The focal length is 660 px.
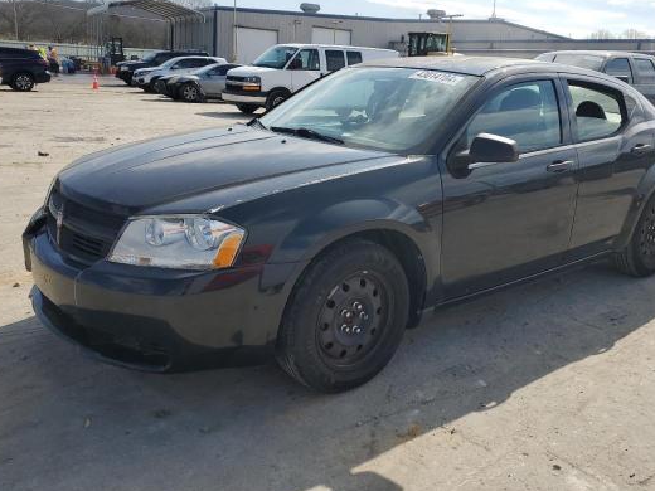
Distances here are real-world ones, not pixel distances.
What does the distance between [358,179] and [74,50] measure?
190 feet

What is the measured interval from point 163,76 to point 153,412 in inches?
966

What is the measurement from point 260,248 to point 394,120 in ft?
4.54

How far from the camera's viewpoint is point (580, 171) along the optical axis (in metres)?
4.21

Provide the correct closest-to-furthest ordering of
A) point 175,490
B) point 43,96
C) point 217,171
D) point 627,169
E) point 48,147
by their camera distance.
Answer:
1. point 175,490
2. point 217,171
3. point 627,169
4. point 48,147
5. point 43,96

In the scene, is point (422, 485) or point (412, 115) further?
point (412, 115)

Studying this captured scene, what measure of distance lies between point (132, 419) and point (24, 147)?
27.4ft

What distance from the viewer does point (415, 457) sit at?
2.90 m

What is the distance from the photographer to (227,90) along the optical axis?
1755cm

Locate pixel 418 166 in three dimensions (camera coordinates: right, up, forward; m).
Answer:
(0.48, 0.41, 3.42)

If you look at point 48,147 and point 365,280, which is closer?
point 365,280

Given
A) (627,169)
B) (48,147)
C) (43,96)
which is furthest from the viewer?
(43,96)

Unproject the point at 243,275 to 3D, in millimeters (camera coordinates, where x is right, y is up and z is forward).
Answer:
(-354, -125, 2819)

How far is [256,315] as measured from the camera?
2888 millimetres

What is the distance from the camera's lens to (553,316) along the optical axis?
4.49 m

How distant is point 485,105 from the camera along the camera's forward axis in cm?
375

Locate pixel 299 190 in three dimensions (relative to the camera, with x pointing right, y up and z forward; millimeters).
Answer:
(-129, 251, 3018)

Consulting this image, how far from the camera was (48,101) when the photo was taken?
64.6 ft

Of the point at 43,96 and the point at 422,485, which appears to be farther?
the point at 43,96

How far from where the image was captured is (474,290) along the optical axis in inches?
150

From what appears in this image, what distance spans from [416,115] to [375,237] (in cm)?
88

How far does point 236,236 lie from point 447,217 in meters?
1.23

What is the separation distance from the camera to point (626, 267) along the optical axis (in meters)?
5.16
